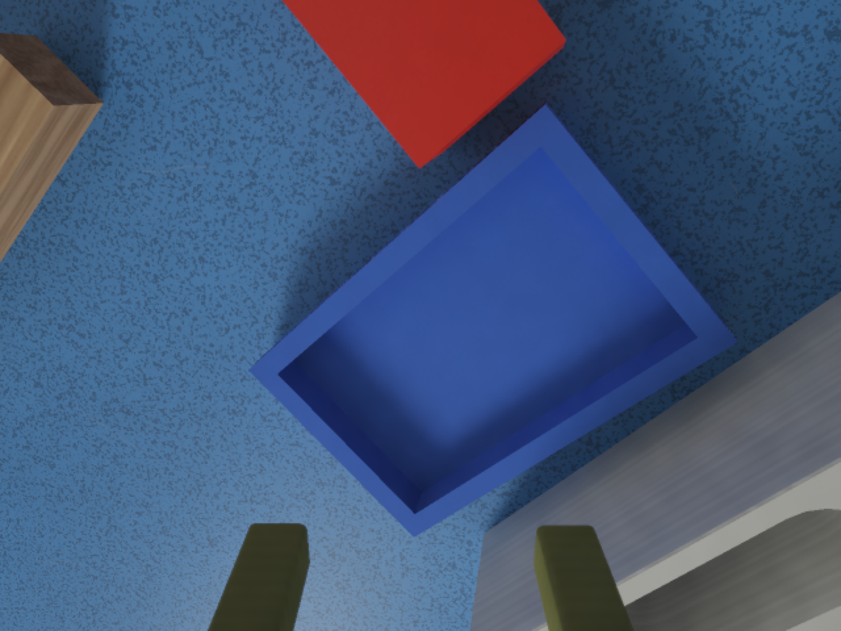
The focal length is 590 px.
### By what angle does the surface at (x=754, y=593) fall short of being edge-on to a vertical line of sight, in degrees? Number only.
0

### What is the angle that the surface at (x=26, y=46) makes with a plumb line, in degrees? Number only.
0

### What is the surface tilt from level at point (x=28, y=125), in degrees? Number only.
0

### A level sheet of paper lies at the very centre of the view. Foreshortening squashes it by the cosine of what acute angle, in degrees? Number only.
25

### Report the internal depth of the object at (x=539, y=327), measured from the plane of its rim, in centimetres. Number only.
1.0

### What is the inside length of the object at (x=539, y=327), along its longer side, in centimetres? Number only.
9.2

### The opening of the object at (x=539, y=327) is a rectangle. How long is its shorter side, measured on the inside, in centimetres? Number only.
5.7

